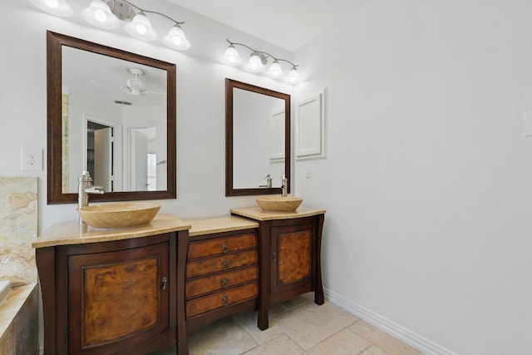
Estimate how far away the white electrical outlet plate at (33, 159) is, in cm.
139.3
